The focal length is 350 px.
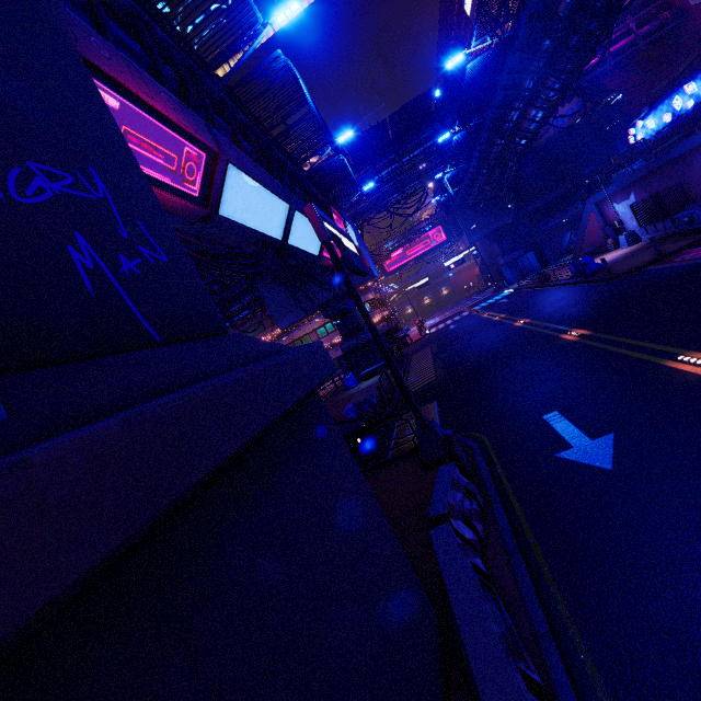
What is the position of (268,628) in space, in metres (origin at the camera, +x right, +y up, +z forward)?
(-0.48, -1.64, 2.08)

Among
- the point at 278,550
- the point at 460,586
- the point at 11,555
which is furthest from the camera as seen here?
the point at 460,586

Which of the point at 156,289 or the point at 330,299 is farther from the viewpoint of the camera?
the point at 330,299

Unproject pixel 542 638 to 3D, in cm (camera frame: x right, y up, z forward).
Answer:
(204, -306, 373)

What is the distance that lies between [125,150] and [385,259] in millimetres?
55622

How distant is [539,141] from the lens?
44.0 metres

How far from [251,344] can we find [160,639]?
2706mm

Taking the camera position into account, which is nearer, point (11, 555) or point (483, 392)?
point (11, 555)

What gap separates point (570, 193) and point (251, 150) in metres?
46.3

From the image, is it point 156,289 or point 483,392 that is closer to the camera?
point 156,289

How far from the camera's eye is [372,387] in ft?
79.9

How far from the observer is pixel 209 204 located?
29.3 feet

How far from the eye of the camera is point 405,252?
65812 mm

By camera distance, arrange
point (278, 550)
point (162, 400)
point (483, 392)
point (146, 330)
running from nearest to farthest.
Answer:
point (162, 400), point (278, 550), point (146, 330), point (483, 392)

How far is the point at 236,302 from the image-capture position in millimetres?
33656

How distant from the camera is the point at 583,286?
21719 mm

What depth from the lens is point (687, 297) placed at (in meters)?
11.4

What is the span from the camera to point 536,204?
4441cm

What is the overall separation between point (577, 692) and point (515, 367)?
11.2 meters

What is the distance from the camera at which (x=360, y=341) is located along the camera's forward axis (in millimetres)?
30156

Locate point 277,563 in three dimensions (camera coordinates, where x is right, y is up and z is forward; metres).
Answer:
(-0.50, -1.45, 2.39)

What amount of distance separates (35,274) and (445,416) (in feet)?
38.0

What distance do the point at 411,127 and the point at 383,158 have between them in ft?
11.8
